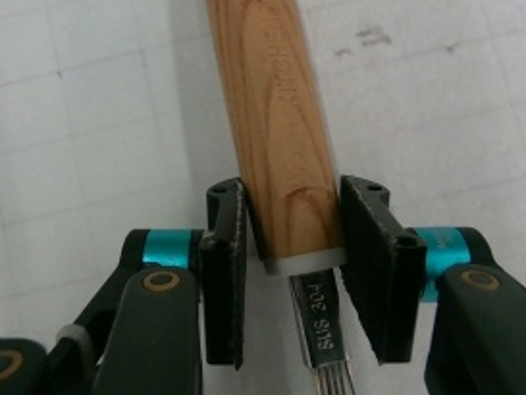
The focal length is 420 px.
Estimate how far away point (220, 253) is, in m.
0.065
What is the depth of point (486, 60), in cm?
11.1
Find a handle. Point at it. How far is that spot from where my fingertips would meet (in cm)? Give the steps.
Where the fingertips would meet: at (283, 220), depth ~ 11.2 cm
Handle: at (280, 110), depth ~ 8.6 cm
Forward = object depth - fingertip depth = 8.6 - 11.2 = -2.6 cm
Right of the fingertips ~ -0.3 cm
Down from the fingertips ~ -2.4 cm
Distance = sqrt(forward**2 + right**2 + down**2) = sqrt((-2.6)**2 + (-0.3)**2 + (-2.4)**2) = 3.6 cm
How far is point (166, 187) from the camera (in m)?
0.112
